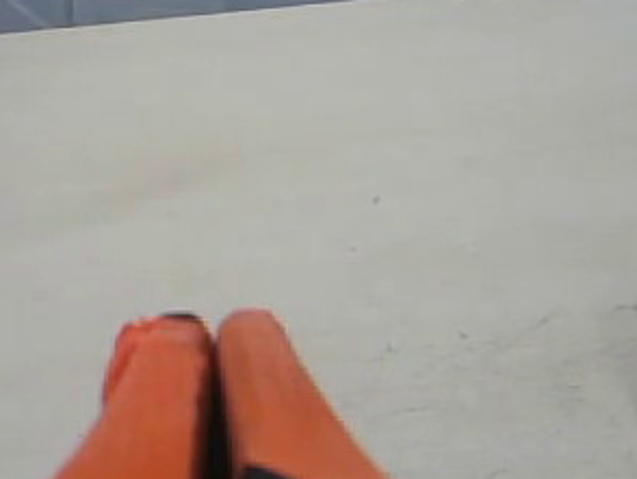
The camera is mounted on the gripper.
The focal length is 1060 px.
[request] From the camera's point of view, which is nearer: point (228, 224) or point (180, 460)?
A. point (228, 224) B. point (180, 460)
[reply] B. point (180, 460)
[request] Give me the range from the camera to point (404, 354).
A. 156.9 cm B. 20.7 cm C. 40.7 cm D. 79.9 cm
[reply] C. 40.7 cm
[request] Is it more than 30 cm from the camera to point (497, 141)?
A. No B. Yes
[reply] B. Yes
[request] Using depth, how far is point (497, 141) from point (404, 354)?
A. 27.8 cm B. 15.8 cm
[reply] B. 15.8 cm
